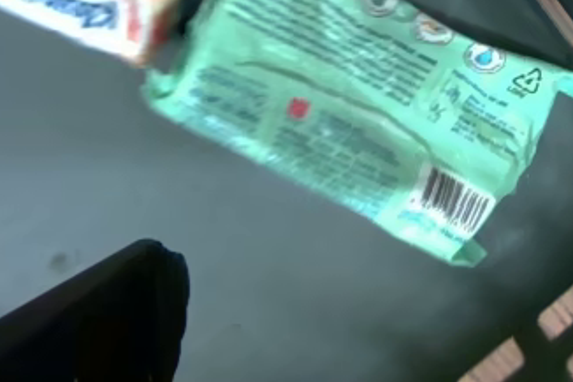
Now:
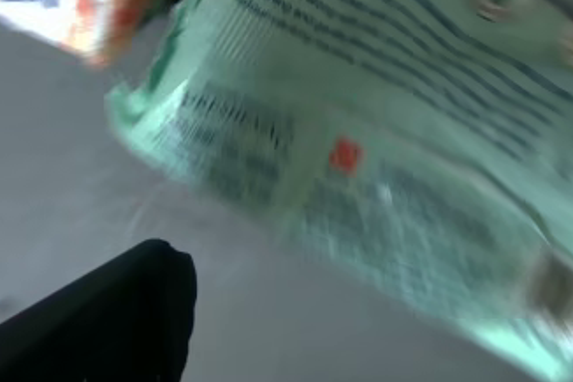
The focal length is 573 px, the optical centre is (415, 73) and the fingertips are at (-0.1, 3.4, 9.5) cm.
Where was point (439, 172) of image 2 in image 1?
[357, 116]
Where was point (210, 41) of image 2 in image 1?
[213, 40]
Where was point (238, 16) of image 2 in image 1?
[229, 24]
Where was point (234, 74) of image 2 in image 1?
[228, 59]
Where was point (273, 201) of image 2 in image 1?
[256, 138]
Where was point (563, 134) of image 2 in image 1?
[432, 86]
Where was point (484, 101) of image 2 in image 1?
[380, 67]
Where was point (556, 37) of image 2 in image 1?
[415, 23]
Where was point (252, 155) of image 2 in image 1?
[241, 110]
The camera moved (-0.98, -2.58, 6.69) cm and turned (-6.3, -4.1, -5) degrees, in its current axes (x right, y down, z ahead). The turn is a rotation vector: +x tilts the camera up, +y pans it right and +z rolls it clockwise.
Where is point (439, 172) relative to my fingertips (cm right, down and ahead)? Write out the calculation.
In image 1: (357, 116)
Lens distortion: small
Without the rotation = (357, 116) rotated by (6.3, 4.1, 5) degrees = (397, 50)
Parallax in y = 50 − 172 = -122 px
Pixels from centre = 50 − 73 = -23 px
Depth = (focal length × move down − pixels from centre × move ahead) / parallax = (573 × (-2.58) − (-23) × 6.69) / (-122) = (-1478.34 − (-153.87)) / (-122) = -1324.47 / (-122) = 10.9 cm
Right of the camera = (x − centre x) × depth / focal length = (439 − 415) × 10.9 / 573 = 0.5 cm
Down from the camera = (y − centre y) × depth / focal length = (172 − 73) × 10.9 / 573 = 1.9 cm
From the fingertips = (right, down, depth) − fingertips = (0.5, 1.9, 10.9) − (-0.1, 3.4, 9.5) = (0.6, -1.5, 1.4) cm
Would the fingertips close on that exact spot? no
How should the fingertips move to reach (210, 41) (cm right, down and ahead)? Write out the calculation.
In image 1: (213, 40)
Lens distortion: small
Without the rotation = (213, 40) rotated by (6.3, 4.1, 5) degrees = (262, -38)
Parallax in y = -38 − 41 = -79 px
Pixels from centre = -38 − 73 = -111 px
Depth = (focal length × move down − pixels from centre × move ahead) / parallax = (573 × (-2.58) − (-111) × 6.69) / (-79) = (-1478.34 − (-742.59)) / (-79) = -735.75 / (-79) = 9.3 cm
Right of the camera = (x − centre x) × depth / focal length = (210 − 415) × 9.3 / 573 = -3.3 cm
Down from the camera = (y − centre y) × depth / focal length = (41 − 73) × 9.3 / 573 = -0.5 cm
From the fingertips = (right, down, depth) − fingertips = (-3.3, -0.5, 9.3) − (-0.1, 3.4, 9.5) = (-3.2, -3.9, -0.2) cm
Would the fingertips close on that exact spot? no
